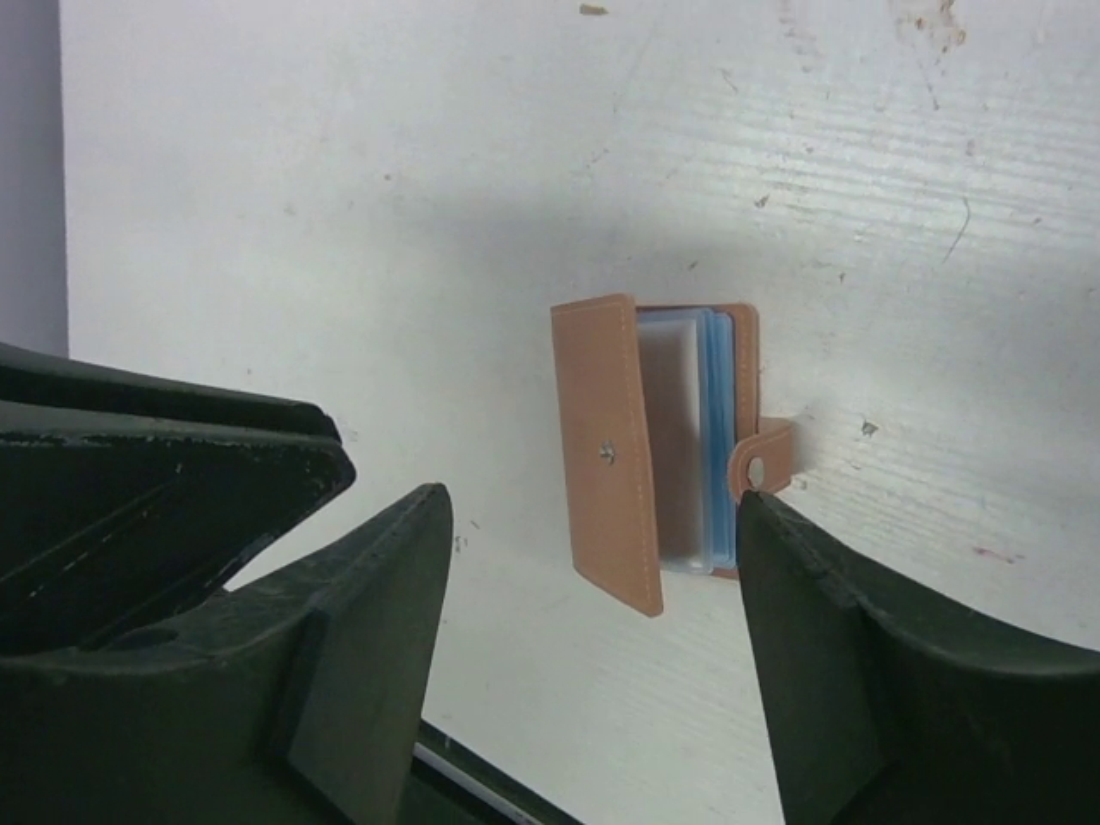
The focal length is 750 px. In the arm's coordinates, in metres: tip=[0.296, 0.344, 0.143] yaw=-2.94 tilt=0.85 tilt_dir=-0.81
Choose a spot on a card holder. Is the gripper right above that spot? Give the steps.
Card holder: at (614, 476)
Where the gripper would land: (793, 404)
Error right in the picture ≈ -0.052 m
Error up in the picture ≈ -0.025 m
Picture right, in the arm's axes = (cos(yaw), sin(yaw)) = (cos(-2.94), sin(-2.94)) = (-0.980, -0.200)
Picture up, in the arm's axes = (-sin(yaw), cos(yaw)) = (0.200, -0.980)
Move = error right · picture right + error up · picture up = -0.052 · (-0.980, -0.200) + (-0.025) · (0.200, -0.980) = (0.046, 0.035) m
New position = tip + move = (0.296, 0.344) + (0.046, 0.035) = (0.342, 0.379) m
Distance to move = √(0.046² + 0.035²) = 0.058 m
Lined up (within 0.02 m)? 0.058 ≥ 0.02, so no
